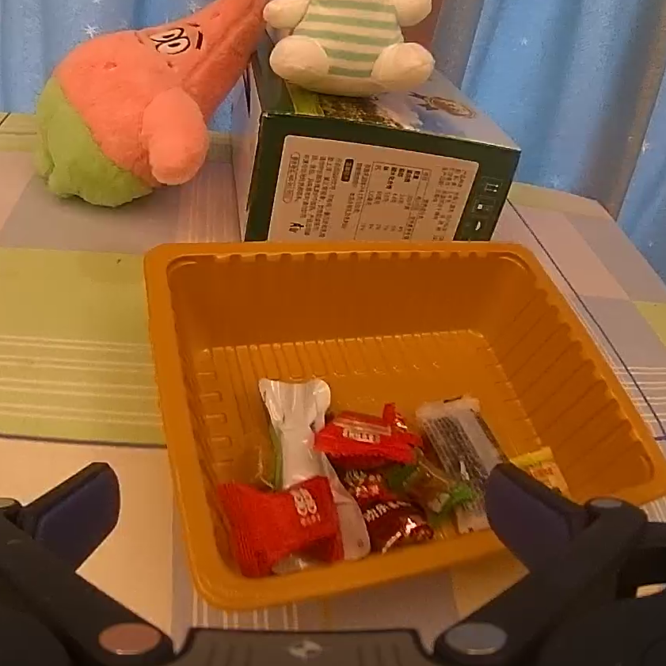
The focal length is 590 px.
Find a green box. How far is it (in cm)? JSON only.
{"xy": [418, 166], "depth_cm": 42.4}
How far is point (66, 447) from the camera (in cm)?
30.9
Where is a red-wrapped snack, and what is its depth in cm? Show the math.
Position in the image: (356, 441)
Endpoints: (364, 414), (371, 467)
Size in pixels = √((371 − 364)² + (467 − 414)²) = 53 px
Actual size ≈ 2.8 cm
Depth = focal length × actual size ÷ size in pixels = 590 × 2.8 ÷ 53 = 31.2 cm
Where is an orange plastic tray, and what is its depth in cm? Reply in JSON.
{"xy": [405, 323], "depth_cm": 41.6}
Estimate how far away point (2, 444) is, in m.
0.298
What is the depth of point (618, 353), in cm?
47.1
